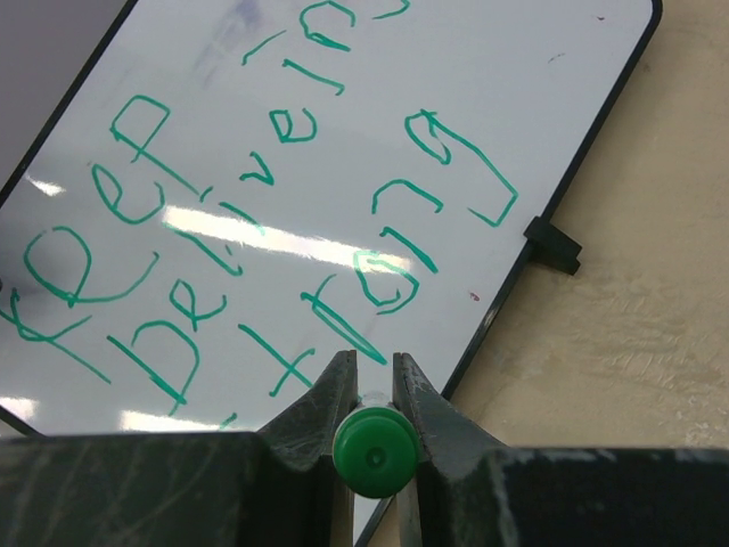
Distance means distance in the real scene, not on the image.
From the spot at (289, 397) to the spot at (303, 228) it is 3.8 in.
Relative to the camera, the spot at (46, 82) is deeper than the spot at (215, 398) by 16.3 in.
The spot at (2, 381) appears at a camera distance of 11.7 in.
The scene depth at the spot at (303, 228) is 11.4 in.
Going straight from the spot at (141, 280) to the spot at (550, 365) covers 9.5 in.
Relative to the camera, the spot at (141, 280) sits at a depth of 11.6 in.
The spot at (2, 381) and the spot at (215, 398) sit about 5.1 in from each other.
